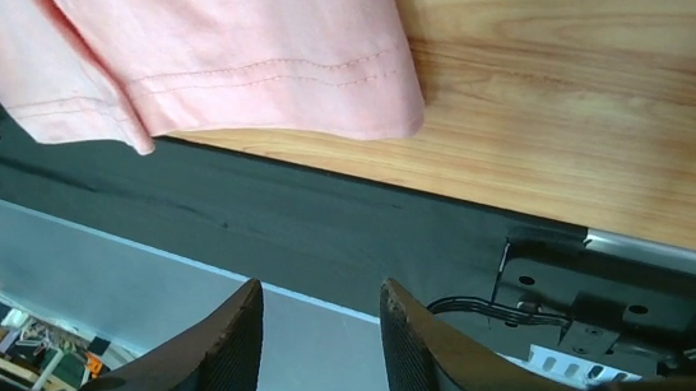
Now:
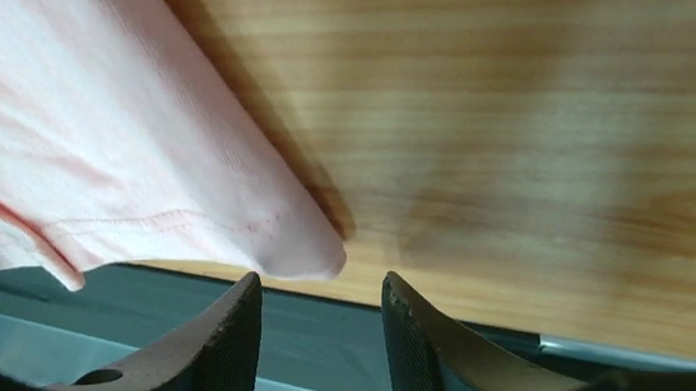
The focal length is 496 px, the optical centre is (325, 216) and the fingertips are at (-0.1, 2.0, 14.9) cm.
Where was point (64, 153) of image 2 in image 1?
out of view
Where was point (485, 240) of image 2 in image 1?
[561, 102]
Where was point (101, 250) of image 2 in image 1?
[178, 112]
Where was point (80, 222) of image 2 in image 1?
[168, 77]
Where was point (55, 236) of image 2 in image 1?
[137, 94]
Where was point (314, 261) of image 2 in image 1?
[396, 113]
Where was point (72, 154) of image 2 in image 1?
out of view
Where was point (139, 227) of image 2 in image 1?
[229, 79]
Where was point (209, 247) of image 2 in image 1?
[291, 106]
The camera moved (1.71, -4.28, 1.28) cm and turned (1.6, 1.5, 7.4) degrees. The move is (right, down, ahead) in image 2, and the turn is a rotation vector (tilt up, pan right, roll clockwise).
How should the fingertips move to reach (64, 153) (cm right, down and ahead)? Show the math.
Same point in image 1: out of view, so can't triangulate
Estimated depth ≈ 15.1 cm
Right of the camera ≈ -8.1 cm
Down from the camera ≈ -2.0 cm
From the fingertips = (right, down, depth) − fingertips = (-8.1, -2.0, 15.1) − (-0.1, 2.0, 14.9) = (-8.0, -4.0, 0.2) cm
Is that point where the fingertips would close? no
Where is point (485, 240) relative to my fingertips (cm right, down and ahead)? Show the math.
Same point in image 1: (561, 102)
Lens distortion: small
Corrected for the turn = (561, 102) rotated by (-1.6, -1.5, -7.4) degrees = (528, 90)
Shift in y = 90 − 240 = -150 px
Pixels from centre = 90 − 216 = -126 px
Depth = (focal length × move down − pixels from centre × move ahead) ÷ shift = (496 × (-4.28) − (-126) × 1.28) ÷ (-150) = (-2122.88 − (-161.28)) ÷ (-150) = -1961.6 ÷ (-150) = 13.1 cm
Right of the camera = (x − centre x) × depth ÷ focal length = (485 − 325) × 13.1 ÷ 496 = 4.2 cm
Down from the camera = (y − centre y) × depth ÷ focal length = (240 − 216) × 13.1 ÷ 496 = 0.6 cm
From the fingertips = (right, down, depth) − fingertips = (4.2, 0.6, 13.1) − (-0.1, 2.0, 14.9) = (4.3, -1.4, -1.8) cm
Is that point where the fingertips would close? no
